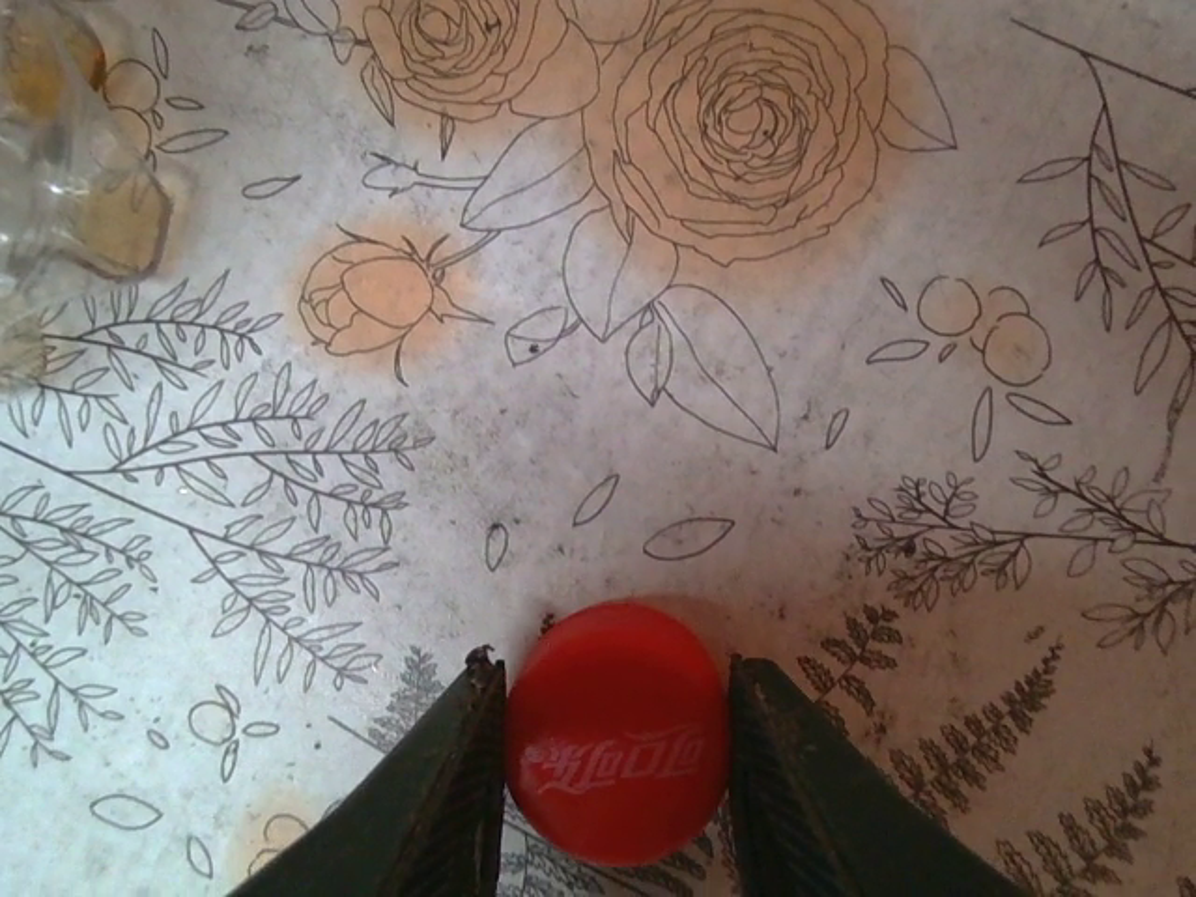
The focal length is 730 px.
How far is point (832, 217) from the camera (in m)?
0.10
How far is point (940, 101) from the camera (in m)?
0.10
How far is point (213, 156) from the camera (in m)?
0.10
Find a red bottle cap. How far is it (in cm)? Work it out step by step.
Position in the image: (617, 705)
Edges: (507, 733), (727, 733)
Size in the image = 727 - 507 = 220 px
Physical size ≈ 2.7 cm
Distance = focal length · physical size / size in the image = 730 · 2.7 / 220 = 9.0 cm
